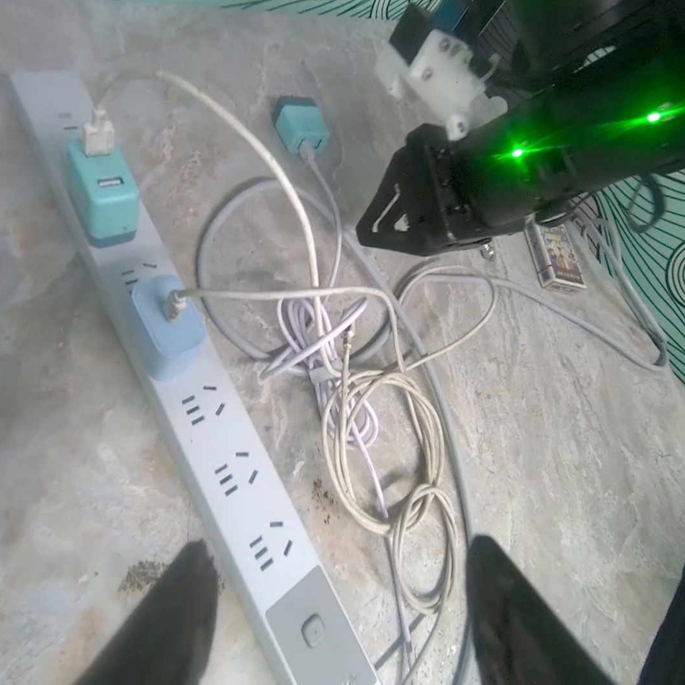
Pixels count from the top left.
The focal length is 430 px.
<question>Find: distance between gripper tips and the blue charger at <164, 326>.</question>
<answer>My estimate: 6.5 in.</answer>
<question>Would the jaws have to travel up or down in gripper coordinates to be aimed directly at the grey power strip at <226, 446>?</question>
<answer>Move the gripper down.</answer>
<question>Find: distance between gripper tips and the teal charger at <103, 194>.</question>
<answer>My estimate: 8.3 in.</answer>
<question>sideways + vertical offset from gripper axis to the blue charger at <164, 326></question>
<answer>The gripper should go 3.6 in left and 0.9 in down.</answer>
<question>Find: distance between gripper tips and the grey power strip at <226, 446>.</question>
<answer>My estimate: 6.8 in.</answer>
